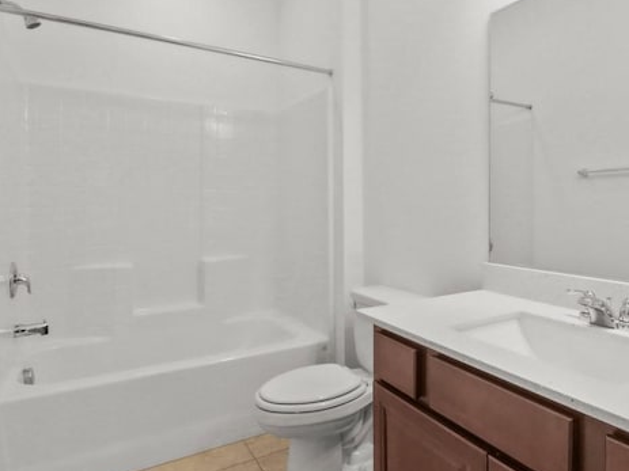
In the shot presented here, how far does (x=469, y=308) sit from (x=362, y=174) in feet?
4.12

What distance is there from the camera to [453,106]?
1722mm

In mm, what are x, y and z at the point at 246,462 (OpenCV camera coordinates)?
(-297, 1020, 1974)

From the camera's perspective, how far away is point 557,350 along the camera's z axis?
3.61 feet

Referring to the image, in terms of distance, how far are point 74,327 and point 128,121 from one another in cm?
123

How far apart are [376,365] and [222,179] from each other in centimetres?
195

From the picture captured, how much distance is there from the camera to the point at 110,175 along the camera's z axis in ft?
8.60

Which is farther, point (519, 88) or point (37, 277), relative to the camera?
point (37, 277)

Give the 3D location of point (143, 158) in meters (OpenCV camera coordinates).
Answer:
(-1.03, -0.48, 2.71)

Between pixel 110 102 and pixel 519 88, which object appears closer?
pixel 519 88

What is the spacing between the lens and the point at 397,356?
3.79ft

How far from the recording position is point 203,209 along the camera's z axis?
285 cm

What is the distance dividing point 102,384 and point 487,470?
1.60 meters

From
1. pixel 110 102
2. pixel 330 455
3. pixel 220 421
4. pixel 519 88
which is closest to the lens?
pixel 519 88

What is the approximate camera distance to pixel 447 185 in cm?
177

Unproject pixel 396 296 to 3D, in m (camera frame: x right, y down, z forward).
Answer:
(0.39, 0.29, 1.98)

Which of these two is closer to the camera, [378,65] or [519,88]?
[519,88]

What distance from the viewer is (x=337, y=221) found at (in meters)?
2.37

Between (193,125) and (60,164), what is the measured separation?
77cm

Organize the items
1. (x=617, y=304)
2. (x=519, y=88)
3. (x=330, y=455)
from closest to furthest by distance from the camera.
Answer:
(x=617, y=304), (x=519, y=88), (x=330, y=455)

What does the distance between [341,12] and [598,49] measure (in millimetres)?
1447

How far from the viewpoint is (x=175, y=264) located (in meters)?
2.81

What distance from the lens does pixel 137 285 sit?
2710 millimetres
